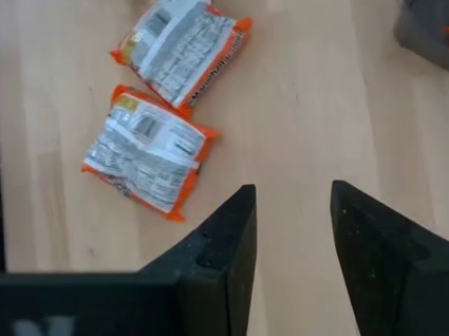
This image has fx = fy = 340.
Q: Quick one: depth of the grey container at x=427, y=19? In millimeters, please.
A: 352 millimetres
Q: Is it an upward or downward move in the gripper's image to point at the grey container at x=427, y=19?
A: up
Q: Exercise: find the lateral displacement from the fingertips to the grey container at x=427, y=19. In millimeters, please.
A: 165 millimetres right
